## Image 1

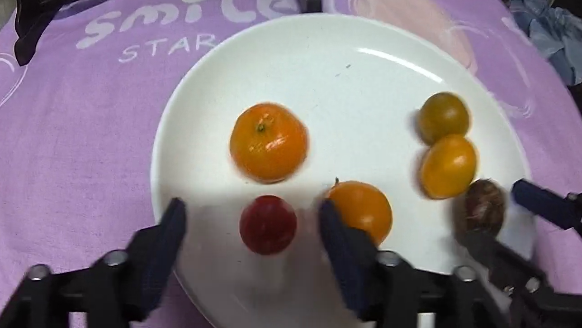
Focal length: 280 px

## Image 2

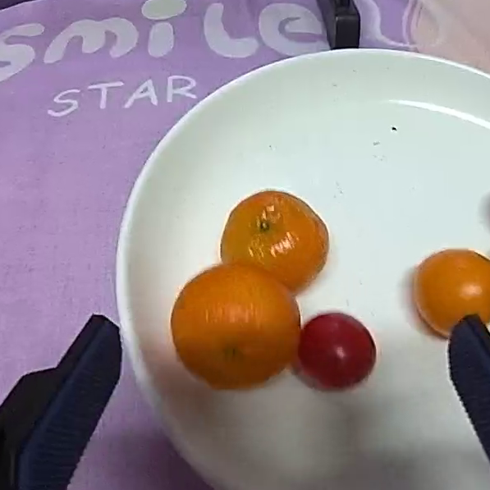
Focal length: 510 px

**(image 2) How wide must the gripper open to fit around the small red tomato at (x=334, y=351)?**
2.9 cm

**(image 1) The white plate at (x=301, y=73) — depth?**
20.7 cm

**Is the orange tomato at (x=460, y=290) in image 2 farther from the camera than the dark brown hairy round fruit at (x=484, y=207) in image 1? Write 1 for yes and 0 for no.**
1

